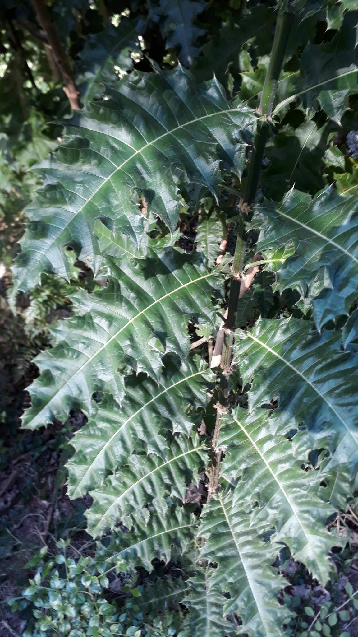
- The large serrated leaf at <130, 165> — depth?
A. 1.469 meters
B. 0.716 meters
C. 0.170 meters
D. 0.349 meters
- B
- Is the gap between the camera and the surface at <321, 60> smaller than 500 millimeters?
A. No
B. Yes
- A
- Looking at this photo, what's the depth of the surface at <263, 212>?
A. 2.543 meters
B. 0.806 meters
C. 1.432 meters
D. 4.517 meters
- B
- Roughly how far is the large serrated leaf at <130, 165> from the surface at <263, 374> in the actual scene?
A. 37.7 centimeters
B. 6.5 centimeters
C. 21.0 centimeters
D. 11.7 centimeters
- A
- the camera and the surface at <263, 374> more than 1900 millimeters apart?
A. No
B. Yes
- A
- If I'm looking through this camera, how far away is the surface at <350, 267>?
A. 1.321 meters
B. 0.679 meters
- B
